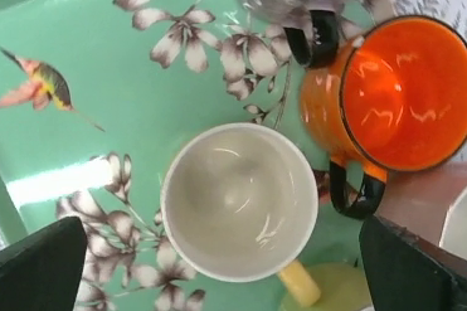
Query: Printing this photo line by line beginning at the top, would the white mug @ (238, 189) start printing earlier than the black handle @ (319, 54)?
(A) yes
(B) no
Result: (B)
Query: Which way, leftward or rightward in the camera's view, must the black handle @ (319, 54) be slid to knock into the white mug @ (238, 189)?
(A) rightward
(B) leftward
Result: (B)
